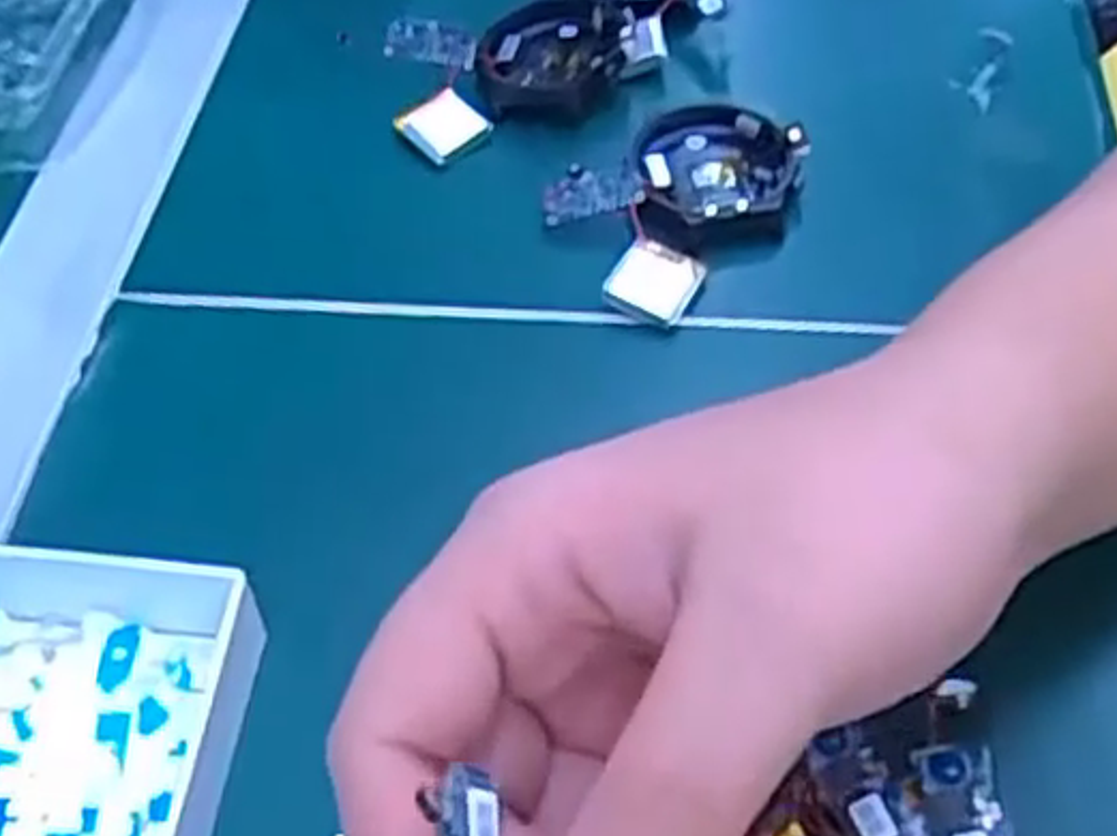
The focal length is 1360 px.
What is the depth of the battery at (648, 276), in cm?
36.5
